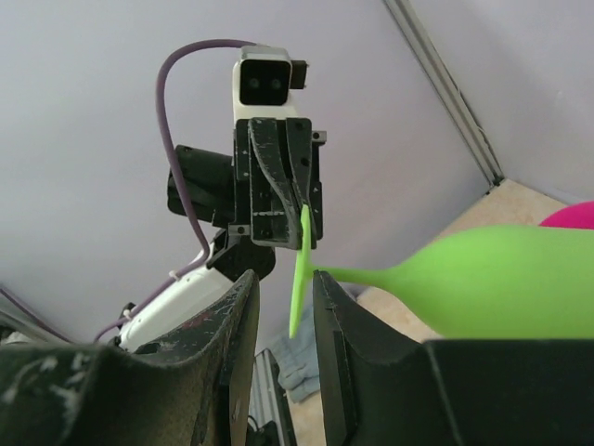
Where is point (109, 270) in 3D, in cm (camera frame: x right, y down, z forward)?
(-41.5, 9.9, 80.1)

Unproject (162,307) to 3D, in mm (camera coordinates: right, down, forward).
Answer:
(-162, 97, 437)

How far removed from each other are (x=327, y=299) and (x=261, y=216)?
7.30 inches

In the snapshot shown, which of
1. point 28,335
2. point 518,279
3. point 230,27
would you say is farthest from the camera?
point 28,335

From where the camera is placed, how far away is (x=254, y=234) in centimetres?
28.8

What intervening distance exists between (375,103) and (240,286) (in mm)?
713

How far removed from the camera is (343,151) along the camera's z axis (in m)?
0.79

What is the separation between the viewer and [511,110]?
2.126 ft

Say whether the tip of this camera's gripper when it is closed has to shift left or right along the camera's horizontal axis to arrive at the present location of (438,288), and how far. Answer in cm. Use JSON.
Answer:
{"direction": "right", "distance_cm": 7.7}

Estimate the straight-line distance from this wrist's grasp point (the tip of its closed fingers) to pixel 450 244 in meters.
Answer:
0.10

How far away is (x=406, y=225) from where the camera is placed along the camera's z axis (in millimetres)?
907

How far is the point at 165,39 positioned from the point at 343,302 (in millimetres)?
672

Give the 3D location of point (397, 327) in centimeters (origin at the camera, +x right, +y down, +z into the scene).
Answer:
(21.1, 21.2, 75.8)

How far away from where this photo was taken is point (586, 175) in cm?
60.6

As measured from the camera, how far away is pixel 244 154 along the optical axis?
0.29 metres

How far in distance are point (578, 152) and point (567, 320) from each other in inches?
22.06

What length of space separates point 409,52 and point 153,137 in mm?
531

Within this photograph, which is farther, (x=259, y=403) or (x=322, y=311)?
(x=259, y=403)

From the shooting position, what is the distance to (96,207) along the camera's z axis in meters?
0.73

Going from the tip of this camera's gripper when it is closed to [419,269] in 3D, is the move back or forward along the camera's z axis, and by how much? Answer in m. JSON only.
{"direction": "forward", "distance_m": 0.049}

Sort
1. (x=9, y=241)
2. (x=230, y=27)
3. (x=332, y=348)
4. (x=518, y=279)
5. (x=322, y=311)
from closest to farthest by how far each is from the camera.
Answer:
(x=332, y=348) → (x=322, y=311) → (x=518, y=279) → (x=230, y=27) → (x=9, y=241)

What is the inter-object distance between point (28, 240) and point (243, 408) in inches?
32.89

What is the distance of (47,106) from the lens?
25.08 inches

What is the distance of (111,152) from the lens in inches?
27.26

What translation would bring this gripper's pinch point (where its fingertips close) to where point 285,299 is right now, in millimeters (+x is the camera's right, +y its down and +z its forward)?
(-26, 169, 791)

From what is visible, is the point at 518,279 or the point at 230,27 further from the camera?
the point at 230,27

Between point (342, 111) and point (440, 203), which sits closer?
point (342, 111)
